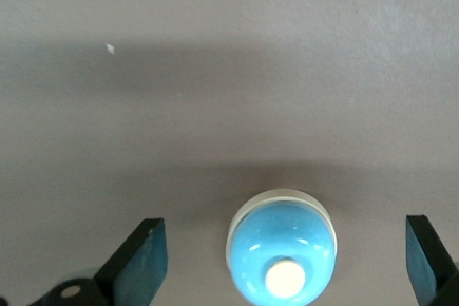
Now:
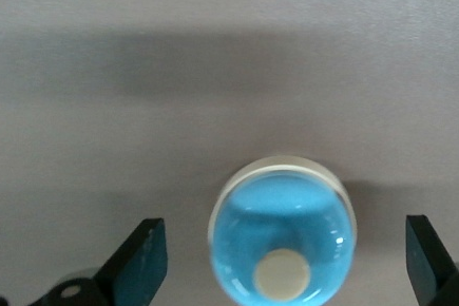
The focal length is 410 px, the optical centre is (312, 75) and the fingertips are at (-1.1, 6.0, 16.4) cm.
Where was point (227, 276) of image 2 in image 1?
[242, 280]
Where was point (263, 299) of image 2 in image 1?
[269, 296]
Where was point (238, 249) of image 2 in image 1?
[251, 259]
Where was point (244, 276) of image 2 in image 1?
[255, 279]
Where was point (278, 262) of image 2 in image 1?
[281, 267]
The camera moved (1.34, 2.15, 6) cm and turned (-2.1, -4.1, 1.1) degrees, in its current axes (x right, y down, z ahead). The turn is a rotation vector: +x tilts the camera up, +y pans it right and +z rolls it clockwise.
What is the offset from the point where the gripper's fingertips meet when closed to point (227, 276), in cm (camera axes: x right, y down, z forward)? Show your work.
Same point in image 1: (242, 280)
Lens distortion: small
Corrected for the turn = (242, 280) rotated by (2.1, 4.1, -1.1) degrees = (277, 261)
Shift in x = 277 − 227 = 50 px
Pixels from centre = 277 − 312 = -35 px
Depth = (focal length × move right − pixels from centre × move ahead) ÷ shift = (410 × 1.34 − (-35) × 6) ÷ 50 = (549.4 − (-210)) ÷ 50 = 759.4 ÷ 50 = 15.2 cm
Right of the camera = (x − centre x) × depth ÷ focal length = (227 − 312) × 15.2 ÷ 410 = -3.2 cm
Down from the camera = (y − centre y) × depth ÷ focal length = (276 − 75) × 15.2 ÷ 410 = 7.5 cm
Offset = (right, down, depth) − fingertips = (-3.2, 7.5, 15.2) − (-1.1, 6.0, 16.4) = (-2.1, 1.5, -1.2) cm
Is that point where the fingertips would close? maybe
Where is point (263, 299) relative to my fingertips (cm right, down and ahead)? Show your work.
Same point in image 1: (269, 296)
Lens distortion: small
Corrected for the turn = (269, 296) rotated by (2.1, 4.1, -1.1) degrees = (303, 277)
Shift in x = 303 − 263 = 40 px
Pixels from centre = 303 − 312 = -9 px
Depth = (focal length × move right − pixels from centre × move ahead) ÷ shift = (410 × 1.34 − (-9) × 6) ÷ 40 = (549.4 − (-54)) ÷ 40 = 603.4 ÷ 40 = 15.1 cm
Right of the camera = (x − centre x) × depth ÷ focal length = (263 − 312) × 15.1 ÷ 410 = -1.8 cm
Down from the camera = (y − centre y) × depth ÷ focal length = (299 − 75) × 15.1 ÷ 410 = 8.2 cm
Offset = (right, down, depth) − fingertips = (-1.8, 8.2, 15.1) − (-1.1, 6.0, 16.4) = (-0.7, 2.2, -1.3) cm
Is that point where the fingertips would close? no
